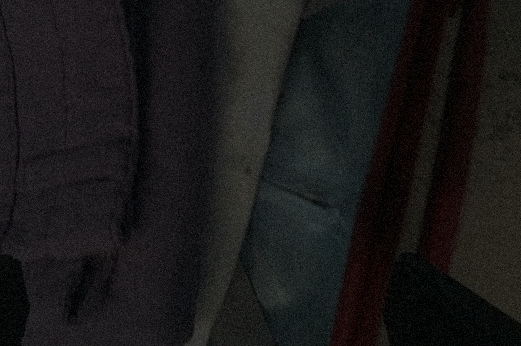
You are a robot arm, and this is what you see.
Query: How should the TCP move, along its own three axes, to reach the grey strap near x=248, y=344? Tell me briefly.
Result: 1.8 centimetres to the right, 10.4 centimetres down and 6.5 centimetres forward, relative to the hand.
